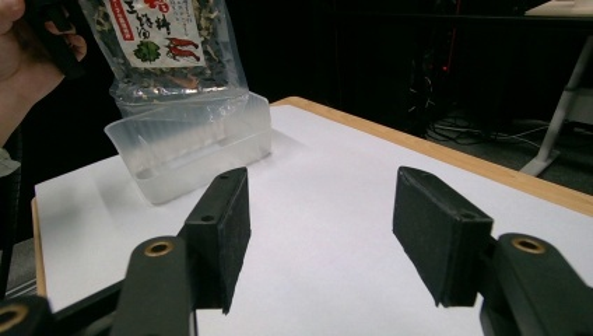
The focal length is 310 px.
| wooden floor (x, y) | no wooden floor in this image |
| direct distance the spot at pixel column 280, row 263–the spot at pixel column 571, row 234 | 313 millimeters |
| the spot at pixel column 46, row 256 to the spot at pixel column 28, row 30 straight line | 275 millimeters |
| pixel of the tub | column 190, row 144 |
